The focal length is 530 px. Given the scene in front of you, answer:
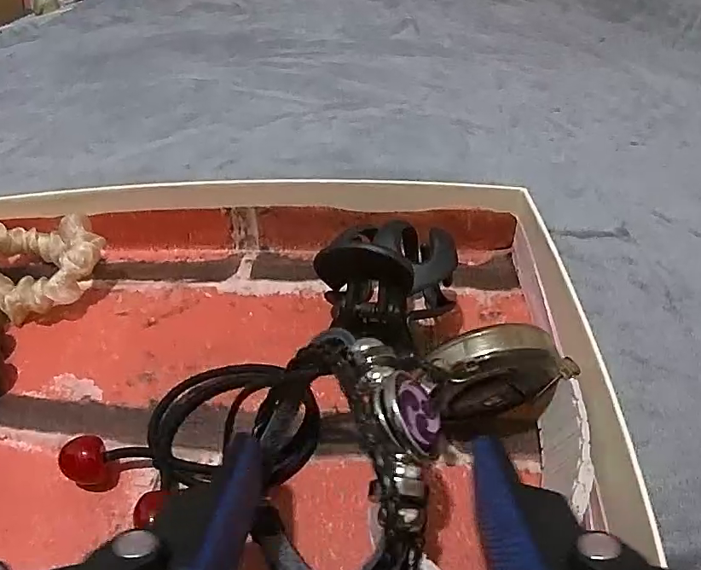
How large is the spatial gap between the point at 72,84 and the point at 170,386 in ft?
1.559

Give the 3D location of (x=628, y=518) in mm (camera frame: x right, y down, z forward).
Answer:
(67, 55, 105)

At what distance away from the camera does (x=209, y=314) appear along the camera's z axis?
0.661 ft

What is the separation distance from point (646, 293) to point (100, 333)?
23.5 cm

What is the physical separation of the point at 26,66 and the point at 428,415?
0.756 metres

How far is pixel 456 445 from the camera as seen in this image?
0.152 m

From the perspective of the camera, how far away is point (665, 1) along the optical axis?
69.5 centimetres

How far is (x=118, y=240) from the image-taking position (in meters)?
0.230

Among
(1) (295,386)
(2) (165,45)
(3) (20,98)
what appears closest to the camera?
(1) (295,386)

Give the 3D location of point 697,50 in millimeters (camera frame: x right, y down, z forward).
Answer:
(482, -338, 571)

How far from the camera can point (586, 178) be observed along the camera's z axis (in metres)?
0.294

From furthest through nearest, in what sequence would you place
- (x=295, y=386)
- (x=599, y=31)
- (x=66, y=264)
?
(x=599, y=31), (x=66, y=264), (x=295, y=386)

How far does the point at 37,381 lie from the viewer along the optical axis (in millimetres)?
173

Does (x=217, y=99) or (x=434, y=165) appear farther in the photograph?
(x=217, y=99)

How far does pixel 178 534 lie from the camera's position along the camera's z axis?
78 mm

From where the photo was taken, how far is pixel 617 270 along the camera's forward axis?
0.224 meters

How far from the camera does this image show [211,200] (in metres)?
0.223

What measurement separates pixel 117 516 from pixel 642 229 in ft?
0.895

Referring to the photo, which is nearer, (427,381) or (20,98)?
(427,381)

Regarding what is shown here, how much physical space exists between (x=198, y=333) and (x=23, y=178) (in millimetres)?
235

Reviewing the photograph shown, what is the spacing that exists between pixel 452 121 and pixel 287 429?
272 mm

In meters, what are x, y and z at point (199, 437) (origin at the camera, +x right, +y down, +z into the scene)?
(-0.047, 0.047, 0.156)

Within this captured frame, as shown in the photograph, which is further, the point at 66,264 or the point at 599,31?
the point at 599,31
